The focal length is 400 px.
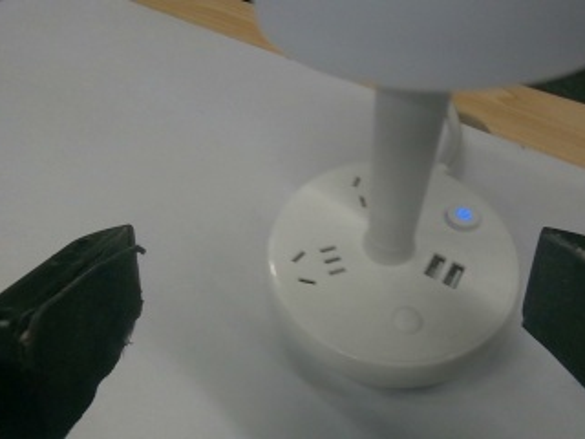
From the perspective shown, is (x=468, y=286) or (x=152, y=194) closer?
(x=468, y=286)

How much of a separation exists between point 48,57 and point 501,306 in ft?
1.449

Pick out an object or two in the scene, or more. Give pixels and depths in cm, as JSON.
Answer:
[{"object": "lit blue light", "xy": [461, 216], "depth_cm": 19.0}]

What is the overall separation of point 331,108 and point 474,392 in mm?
211

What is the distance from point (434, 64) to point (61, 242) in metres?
0.239

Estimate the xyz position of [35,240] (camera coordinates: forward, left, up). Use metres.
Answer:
(0.245, 0.160, -0.013)

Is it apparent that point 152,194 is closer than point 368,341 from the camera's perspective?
No

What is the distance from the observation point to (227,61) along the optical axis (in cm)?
35.5

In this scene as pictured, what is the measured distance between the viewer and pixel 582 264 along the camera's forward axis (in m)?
0.073

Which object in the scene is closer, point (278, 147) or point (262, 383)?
point (262, 383)

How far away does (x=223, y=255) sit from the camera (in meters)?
0.227

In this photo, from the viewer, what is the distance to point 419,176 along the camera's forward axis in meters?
0.139

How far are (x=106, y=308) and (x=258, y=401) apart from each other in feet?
0.405

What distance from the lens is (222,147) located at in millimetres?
285

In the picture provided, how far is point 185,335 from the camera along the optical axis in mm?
199

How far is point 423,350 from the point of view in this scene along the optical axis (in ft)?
0.510

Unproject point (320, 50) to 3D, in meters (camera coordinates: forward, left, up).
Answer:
(0.093, -0.007, 0.040)

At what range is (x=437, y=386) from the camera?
0.572ft
